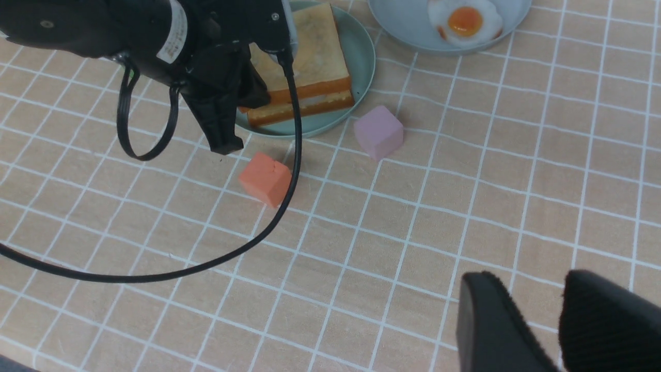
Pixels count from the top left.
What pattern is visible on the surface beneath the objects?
The surface has a pale wood grain divided by straight lines into parallel planks.

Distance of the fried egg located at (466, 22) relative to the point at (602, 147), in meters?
0.198 m

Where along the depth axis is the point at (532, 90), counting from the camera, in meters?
0.492 m

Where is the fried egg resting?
In the light blue dish

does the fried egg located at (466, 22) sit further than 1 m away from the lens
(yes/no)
no

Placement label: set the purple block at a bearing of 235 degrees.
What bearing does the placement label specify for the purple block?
235 degrees

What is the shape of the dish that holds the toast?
Round

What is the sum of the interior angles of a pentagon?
The interior angles of a pentagon sum to 540 degrees.

